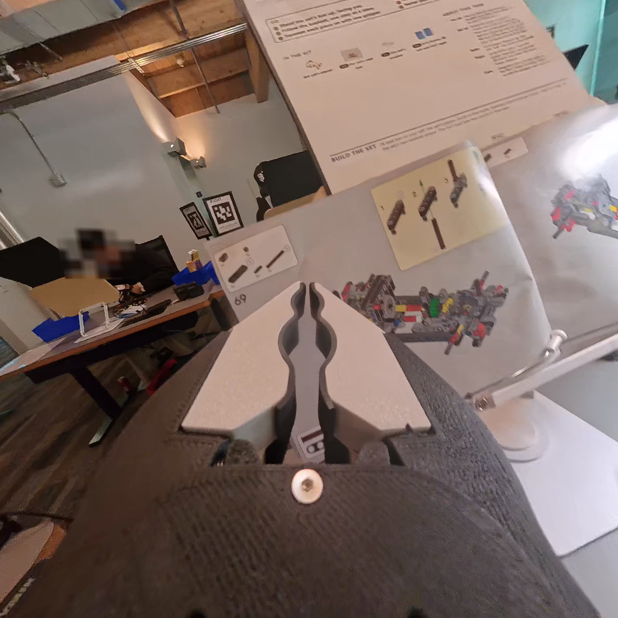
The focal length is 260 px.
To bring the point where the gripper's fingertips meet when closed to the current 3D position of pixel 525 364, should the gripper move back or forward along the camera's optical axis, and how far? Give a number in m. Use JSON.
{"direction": "forward", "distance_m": 0.062}

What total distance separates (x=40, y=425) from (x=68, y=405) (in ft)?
0.707

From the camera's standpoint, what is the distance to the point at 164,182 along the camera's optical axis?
3634 millimetres

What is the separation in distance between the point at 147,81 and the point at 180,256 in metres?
3.388

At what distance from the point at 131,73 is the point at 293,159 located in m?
4.150

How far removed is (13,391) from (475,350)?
470.3 cm

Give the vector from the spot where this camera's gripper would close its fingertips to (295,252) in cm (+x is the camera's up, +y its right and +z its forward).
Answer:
(2.8, -1.0, 4.1)

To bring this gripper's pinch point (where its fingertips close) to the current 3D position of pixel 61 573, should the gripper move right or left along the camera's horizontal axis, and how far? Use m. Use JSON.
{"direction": "left", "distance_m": 0.041}

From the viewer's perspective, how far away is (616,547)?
9.14 inches

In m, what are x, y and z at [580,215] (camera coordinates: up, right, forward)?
(0.083, 0.241, 0.230)

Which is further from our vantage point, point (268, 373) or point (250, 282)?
point (250, 282)

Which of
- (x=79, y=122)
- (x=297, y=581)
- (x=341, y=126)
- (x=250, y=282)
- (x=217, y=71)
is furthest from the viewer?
(x=217, y=71)

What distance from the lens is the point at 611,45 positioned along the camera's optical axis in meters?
3.632

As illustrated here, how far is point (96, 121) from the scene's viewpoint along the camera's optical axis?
3240 millimetres

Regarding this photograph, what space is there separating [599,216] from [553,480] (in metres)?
0.275

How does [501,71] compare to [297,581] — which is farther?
[501,71]

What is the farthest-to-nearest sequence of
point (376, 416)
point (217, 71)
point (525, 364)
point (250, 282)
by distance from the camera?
point (217, 71) → point (525, 364) → point (250, 282) → point (376, 416)

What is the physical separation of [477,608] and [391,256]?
0.190 meters

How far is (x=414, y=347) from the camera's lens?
0.685 feet

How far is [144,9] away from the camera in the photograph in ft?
9.698

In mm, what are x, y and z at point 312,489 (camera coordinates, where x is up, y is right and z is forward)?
(-36, 1, 52)

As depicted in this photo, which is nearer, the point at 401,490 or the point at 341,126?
the point at 401,490

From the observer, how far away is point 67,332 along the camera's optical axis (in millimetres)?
1678

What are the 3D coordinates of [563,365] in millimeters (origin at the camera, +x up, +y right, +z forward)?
(-47, 214, 217)

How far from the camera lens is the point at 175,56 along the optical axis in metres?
4.184

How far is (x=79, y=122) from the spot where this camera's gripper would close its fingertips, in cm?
475.2

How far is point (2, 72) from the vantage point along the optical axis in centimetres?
224.3
